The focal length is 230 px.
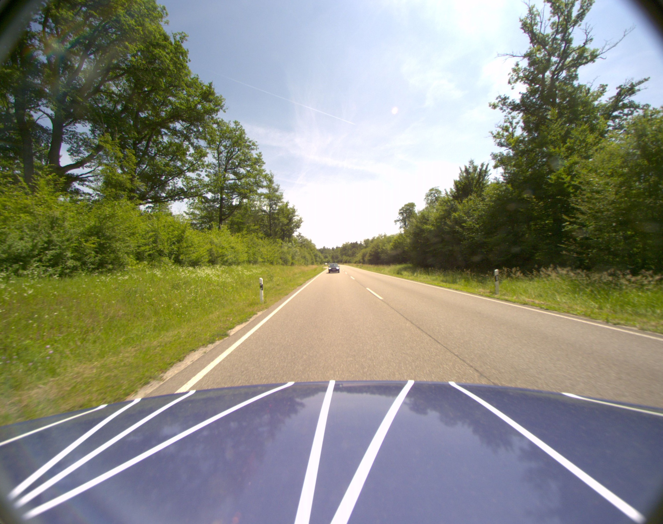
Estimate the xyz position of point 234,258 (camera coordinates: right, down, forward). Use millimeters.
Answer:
(-9264, -541, 21965)

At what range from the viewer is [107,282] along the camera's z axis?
333 inches

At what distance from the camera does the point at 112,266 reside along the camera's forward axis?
9.75m

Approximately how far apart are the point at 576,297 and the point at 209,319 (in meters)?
12.2

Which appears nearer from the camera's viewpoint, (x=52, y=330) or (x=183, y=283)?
(x=52, y=330)

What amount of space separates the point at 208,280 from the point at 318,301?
740 centimetres

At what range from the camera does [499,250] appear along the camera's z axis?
60.0 feet

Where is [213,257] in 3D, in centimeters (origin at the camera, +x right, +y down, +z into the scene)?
(-930, -53, 1821)

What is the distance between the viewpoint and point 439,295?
10780mm

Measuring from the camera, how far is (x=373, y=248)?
70.5m

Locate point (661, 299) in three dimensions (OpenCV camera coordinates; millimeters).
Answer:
(8766, 941, 6217)

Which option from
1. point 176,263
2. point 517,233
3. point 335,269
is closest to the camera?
point 176,263

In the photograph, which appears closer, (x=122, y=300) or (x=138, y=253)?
(x=122, y=300)

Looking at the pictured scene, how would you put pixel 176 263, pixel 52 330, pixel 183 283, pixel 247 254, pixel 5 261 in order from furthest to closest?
pixel 247 254, pixel 176 263, pixel 183 283, pixel 5 261, pixel 52 330

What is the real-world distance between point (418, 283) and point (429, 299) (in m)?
7.03

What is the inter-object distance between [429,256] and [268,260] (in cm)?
2245

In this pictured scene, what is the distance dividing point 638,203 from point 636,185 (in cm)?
182

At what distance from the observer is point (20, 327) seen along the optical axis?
518 cm

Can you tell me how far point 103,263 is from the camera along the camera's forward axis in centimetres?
918

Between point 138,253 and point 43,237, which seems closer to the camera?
point 43,237

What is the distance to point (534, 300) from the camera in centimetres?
940

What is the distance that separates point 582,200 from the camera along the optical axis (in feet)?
38.2

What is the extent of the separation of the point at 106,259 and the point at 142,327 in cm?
478
